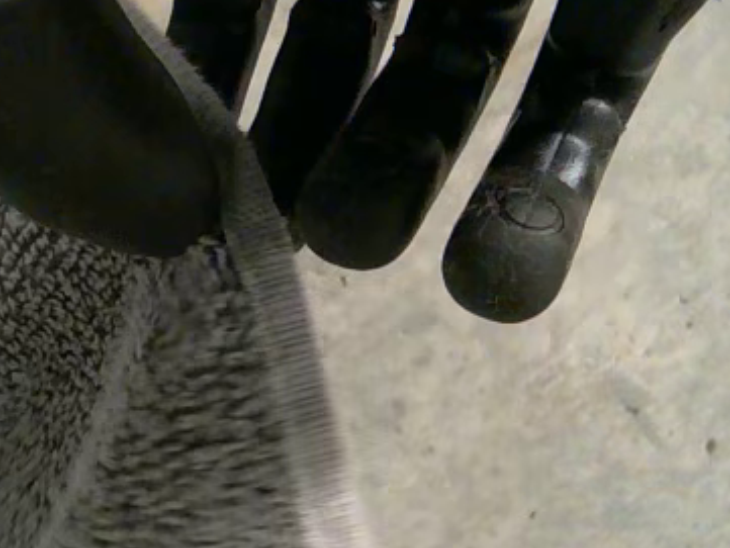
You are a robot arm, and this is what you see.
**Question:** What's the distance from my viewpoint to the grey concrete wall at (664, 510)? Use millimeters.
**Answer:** 676 millimeters

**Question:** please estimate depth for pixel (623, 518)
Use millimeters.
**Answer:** 680 millimeters

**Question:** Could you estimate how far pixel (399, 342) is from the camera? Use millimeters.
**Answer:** 738 millimeters

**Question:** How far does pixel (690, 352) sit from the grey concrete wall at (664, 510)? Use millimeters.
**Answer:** 131 millimeters

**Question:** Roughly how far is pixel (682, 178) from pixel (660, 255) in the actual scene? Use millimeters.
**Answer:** 69 millimeters

